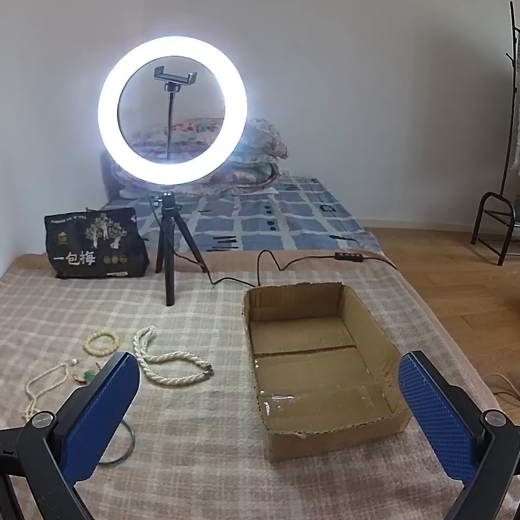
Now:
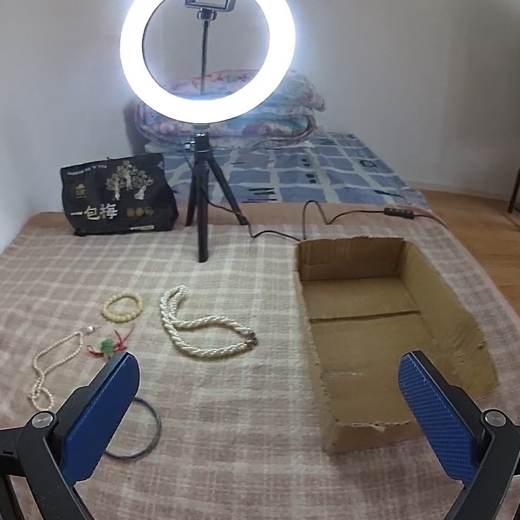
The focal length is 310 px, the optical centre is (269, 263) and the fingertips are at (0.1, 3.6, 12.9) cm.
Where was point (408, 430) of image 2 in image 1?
[332, 440]
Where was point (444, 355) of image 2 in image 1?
[375, 381]
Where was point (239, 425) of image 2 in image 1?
[198, 438]
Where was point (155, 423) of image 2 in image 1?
[130, 436]
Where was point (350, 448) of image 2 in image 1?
[288, 456]
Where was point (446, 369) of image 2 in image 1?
[376, 392]
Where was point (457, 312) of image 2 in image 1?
[385, 345]
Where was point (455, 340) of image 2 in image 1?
[384, 368]
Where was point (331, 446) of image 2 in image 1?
[270, 453]
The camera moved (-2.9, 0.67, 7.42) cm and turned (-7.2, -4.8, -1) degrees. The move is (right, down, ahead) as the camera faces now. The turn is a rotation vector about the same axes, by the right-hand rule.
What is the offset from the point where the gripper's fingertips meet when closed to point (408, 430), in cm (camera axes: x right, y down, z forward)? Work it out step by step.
Match in image 1: (332, 440)
Lens distortion: too large to triangulate
Estimated depth ≈ 20.4 cm
Right of the camera ≈ 11.2 cm
Down from the camera ≈ 13.4 cm
Offset = (right, down, depth) − fingertips = (11.2, 13.4, 20.4) − (0.1, 3.6, 12.9) = (11.1, 9.8, 7.5) cm
If I closed now, would that point be between the fingertips? no
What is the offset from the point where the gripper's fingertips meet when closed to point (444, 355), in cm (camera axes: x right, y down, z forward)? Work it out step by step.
Match in image 1: (375, 381)
Lens distortion: too large to triangulate
Estimated depth ≈ 30.0 cm
Right of the camera ≈ 19.9 cm
Down from the camera ≈ 10.4 cm
Offset = (right, down, depth) − fingertips = (19.9, 10.4, 30.0) − (0.1, 3.6, 12.9) = (19.8, 6.8, 17.1) cm
If I closed now, would that point be between the fingertips? no
